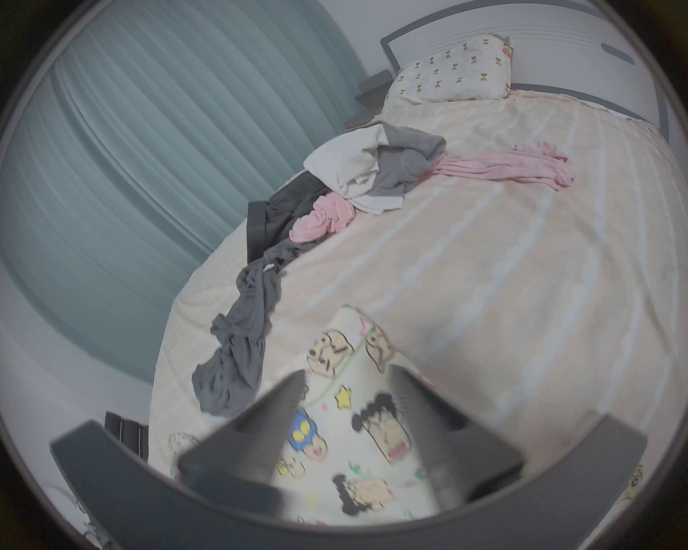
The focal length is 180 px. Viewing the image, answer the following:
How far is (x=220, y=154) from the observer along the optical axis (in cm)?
84.7

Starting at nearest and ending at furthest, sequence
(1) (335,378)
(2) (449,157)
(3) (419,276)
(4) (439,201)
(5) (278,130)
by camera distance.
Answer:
(1) (335,378) < (3) (419,276) < (4) (439,201) < (2) (449,157) < (5) (278,130)

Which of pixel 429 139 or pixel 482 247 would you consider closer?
pixel 482 247

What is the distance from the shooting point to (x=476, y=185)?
224 mm

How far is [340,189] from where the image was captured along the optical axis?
0.32 meters

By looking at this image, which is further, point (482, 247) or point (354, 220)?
point (354, 220)

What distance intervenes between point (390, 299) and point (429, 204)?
16.3cm

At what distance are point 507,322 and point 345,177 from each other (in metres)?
0.32

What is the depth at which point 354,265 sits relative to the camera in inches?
10.21

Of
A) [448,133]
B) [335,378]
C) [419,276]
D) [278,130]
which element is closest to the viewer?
[335,378]

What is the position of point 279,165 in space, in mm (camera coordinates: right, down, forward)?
(-410, -713, 1053)

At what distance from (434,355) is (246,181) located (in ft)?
4.19

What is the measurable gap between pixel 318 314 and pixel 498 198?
0.941ft

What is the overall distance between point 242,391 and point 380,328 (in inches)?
7.69

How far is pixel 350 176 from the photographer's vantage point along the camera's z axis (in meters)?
0.31

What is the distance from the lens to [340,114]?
1.10 metres

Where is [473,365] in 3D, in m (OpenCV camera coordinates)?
(0.103, 0.071, 0.120)

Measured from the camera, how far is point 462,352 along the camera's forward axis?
0.427 ft

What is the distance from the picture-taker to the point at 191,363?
1.136 feet

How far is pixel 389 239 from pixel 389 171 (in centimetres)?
12.9

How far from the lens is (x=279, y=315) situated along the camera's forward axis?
0.906 ft

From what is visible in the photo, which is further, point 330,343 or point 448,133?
point 448,133

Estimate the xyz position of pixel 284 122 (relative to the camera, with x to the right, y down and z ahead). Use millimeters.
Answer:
(-371, -962, 929)
